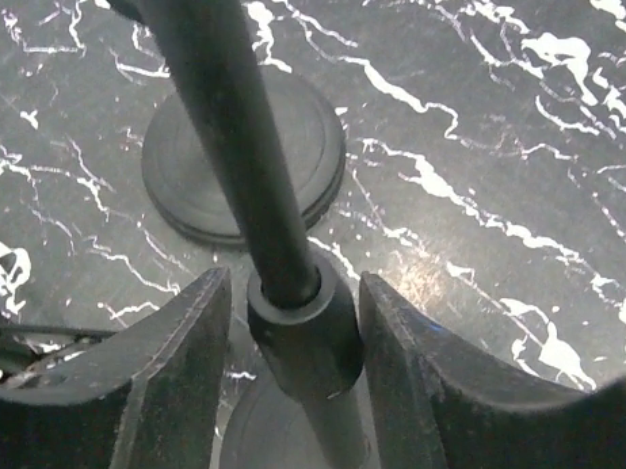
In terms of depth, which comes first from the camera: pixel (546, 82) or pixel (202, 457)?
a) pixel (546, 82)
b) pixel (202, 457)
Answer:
b) pixel (202, 457)
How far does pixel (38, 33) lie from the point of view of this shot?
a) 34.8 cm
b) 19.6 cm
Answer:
a) 34.8 cm
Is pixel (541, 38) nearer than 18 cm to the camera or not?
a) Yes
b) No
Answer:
b) No
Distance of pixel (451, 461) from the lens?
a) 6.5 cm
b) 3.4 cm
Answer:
a) 6.5 cm
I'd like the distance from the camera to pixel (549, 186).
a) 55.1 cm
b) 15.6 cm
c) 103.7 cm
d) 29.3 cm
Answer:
d) 29.3 cm
